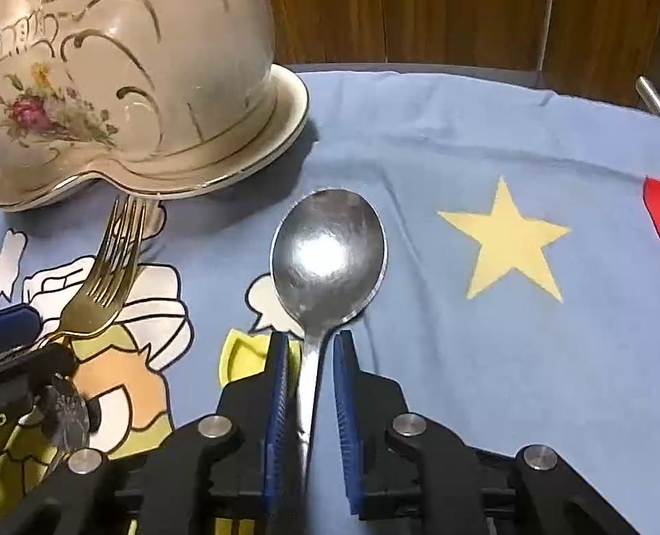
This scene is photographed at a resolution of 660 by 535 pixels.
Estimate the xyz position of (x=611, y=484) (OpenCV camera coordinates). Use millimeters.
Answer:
(84, 65, 91)

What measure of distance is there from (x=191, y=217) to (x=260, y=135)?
0.149ft

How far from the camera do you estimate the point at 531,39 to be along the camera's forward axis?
839mm

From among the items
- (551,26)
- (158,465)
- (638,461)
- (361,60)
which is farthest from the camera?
(361,60)

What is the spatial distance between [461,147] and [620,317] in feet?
0.321

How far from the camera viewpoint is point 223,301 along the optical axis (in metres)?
0.146

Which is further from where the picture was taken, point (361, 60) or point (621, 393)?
point (361, 60)

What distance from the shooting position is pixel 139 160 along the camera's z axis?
0.478ft

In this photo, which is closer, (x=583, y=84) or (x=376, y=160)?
(x=376, y=160)

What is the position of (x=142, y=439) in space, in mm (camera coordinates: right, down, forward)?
(-60, 57, 118)

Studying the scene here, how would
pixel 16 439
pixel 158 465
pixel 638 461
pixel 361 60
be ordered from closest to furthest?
pixel 158 465
pixel 638 461
pixel 16 439
pixel 361 60

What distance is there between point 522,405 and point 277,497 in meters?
0.080

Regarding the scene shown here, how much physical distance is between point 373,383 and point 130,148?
11.8 cm

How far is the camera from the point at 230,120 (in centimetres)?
14.6

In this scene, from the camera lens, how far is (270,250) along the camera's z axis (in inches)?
6.17

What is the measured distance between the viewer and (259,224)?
0.538 ft

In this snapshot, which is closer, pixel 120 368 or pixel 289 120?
pixel 120 368

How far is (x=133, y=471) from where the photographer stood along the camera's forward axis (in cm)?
7.0

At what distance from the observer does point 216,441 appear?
7.5 centimetres

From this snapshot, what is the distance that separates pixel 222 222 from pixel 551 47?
0.986m

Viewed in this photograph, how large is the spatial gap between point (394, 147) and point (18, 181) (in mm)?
182

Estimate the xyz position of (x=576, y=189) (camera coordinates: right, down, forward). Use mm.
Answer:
(104, -31, 152)

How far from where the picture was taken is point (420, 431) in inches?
3.12
